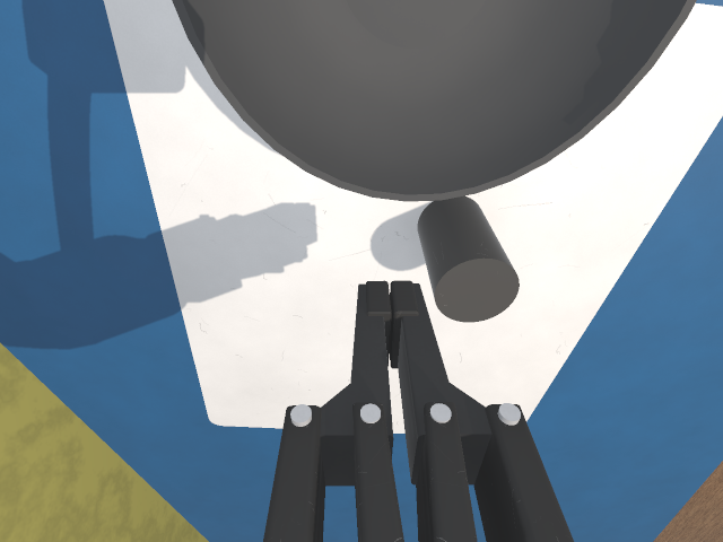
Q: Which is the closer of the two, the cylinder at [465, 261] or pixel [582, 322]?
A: The cylinder at [465, 261]
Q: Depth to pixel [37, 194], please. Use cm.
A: 20.7cm
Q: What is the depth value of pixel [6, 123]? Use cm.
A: 18.4cm
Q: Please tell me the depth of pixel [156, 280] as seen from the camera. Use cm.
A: 24.4cm
